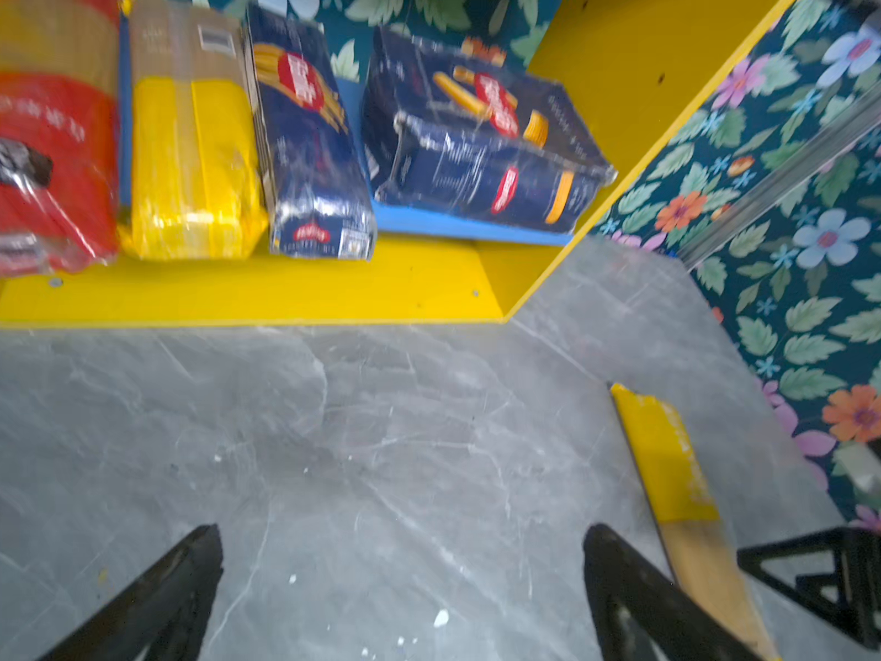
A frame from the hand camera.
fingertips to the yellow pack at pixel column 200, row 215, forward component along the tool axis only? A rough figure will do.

14 cm.

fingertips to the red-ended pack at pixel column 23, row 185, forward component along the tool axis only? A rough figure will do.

11 cm.

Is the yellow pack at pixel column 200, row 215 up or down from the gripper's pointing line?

Up.

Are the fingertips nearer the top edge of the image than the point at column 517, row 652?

Yep.

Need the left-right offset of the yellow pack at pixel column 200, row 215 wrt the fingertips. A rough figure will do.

Left: 11 cm.

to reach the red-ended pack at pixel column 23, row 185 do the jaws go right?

Nope.

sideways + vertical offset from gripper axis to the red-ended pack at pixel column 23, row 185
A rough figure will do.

Left: 16 cm, then up: 7 cm.

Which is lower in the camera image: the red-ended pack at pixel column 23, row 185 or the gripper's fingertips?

The gripper's fingertips.

